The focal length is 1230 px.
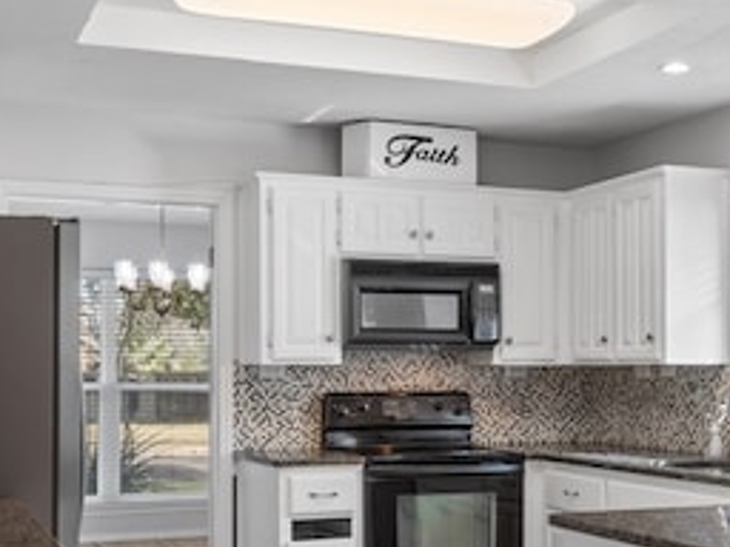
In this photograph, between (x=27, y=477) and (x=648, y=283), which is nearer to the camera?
(x=27, y=477)

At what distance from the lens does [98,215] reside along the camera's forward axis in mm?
9596

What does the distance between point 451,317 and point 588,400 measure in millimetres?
1051

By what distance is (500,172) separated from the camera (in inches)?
246

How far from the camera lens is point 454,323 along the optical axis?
5696 millimetres

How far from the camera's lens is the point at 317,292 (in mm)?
5493

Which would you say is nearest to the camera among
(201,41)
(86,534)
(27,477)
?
(27,477)

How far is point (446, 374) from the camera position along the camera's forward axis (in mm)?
6010

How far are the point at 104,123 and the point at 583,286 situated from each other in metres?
2.30

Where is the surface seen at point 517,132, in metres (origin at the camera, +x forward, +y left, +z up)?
(6.03, -0.75, 0.68)

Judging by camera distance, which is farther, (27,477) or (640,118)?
(640,118)

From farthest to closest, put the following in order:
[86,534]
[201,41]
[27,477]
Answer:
[86,534] → [201,41] → [27,477]

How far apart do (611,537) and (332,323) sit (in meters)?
2.89

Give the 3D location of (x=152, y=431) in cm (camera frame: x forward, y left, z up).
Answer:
(979, 166, -125)

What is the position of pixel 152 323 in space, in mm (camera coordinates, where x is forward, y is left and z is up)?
(9785, 1652, -400)

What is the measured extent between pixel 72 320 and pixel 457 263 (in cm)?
230

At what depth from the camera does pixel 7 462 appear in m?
3.70

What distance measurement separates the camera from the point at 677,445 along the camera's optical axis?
552 centimetres

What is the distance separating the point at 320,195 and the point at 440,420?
124cm

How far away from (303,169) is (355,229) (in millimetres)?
480

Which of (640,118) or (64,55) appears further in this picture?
(640,118)

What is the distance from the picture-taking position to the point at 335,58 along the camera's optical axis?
4.72 meters

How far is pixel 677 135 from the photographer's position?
5.71 metres
